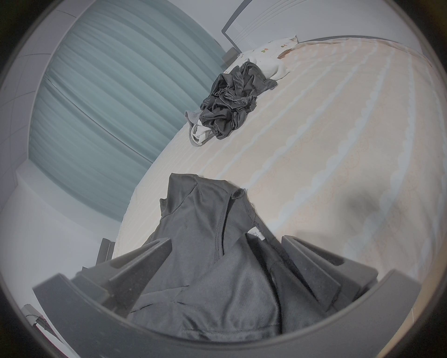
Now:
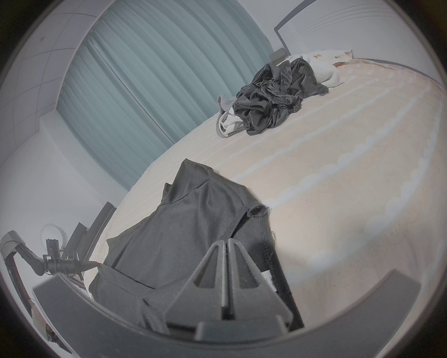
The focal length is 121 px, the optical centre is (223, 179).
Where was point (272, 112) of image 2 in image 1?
[233, 116]
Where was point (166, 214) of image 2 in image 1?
[170, 223]
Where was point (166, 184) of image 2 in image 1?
[161, 200]
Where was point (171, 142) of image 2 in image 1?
[149, 161]
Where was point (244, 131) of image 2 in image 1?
[214, 137]
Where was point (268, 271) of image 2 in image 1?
[255, 227]
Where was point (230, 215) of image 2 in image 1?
[220, 203]
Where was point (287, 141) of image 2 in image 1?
[249, 138]
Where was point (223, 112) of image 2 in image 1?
[192, 124]
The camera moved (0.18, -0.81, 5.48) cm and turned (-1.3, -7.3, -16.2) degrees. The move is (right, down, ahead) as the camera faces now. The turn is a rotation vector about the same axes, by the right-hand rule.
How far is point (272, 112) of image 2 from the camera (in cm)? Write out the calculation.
Match in image 1: (233, 116)
Lens distortion: too large to triangulate
Depth ≈ 24.5 cm
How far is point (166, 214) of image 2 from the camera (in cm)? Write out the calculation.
Match in image 1: (170, 223)
Lens distortion: too large to triangulate
Depth ≈ 23.5 cm
